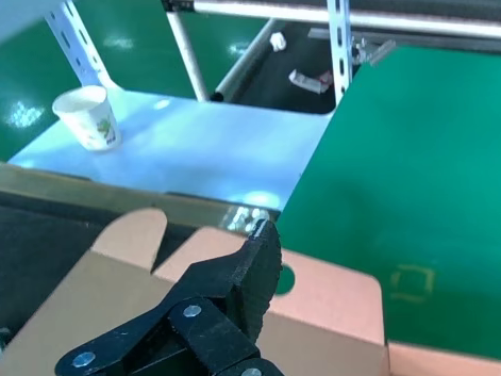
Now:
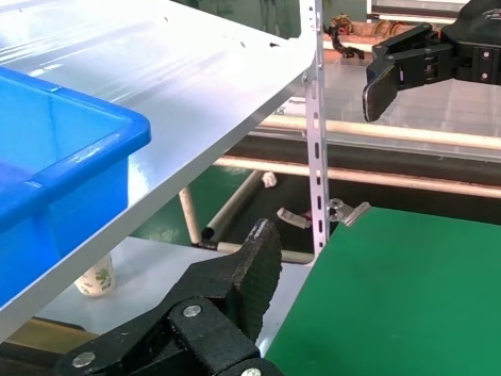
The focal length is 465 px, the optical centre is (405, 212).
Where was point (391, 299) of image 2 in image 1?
[429, 138]
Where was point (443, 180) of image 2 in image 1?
[476, 22]
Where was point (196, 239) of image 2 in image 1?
[204, 100]
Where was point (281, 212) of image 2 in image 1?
[293, 76]
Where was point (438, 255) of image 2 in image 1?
[479, 92]
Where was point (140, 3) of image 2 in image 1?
out of view
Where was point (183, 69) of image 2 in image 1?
out of view
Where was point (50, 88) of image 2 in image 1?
out of view
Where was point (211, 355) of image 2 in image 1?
on the gripper
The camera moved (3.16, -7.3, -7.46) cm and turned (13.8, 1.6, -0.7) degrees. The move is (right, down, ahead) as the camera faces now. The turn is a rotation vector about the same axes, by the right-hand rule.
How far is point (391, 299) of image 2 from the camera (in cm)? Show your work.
In image 1: (429, 138)
Lens distortion: small
With the camera's turn undone = (429, 138) rotated by (-13.8, -1.6, 0.7) degrees = (416, 251)
Disparity in y = 251 - 299 = -48 px
Pixels from centre = 251 - 212 = 39 px
Depth = (focal length * move down - pixels from centre * move ahead) / disparity = (465 * (-7.3) - 39 * (-7.46)) / (-48) = (-3394.5 - (-290.94)) / (-48) = -3103.56 / (-48) = 64.7 cm
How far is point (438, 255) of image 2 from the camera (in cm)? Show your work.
In image 1: (479, 92)
Lens distortion: small
With the camera's turn undone = (479, 92) rotated by (-13.8, -1.6, 0.7) degrees = (464, 208)
Disparity in y = 208 - 255 = -47 px
Pixels from centre = 208 - 212 = -4 px
Depth = (focal length * move down - pixels from centre * move ahead) / disparity = (465 * (-7.3) - (-4) * (-7.46)) / (-47) = (-3394.5 - 29.84) / (-47) = -3424.34 / (-47) = 72.9 cm
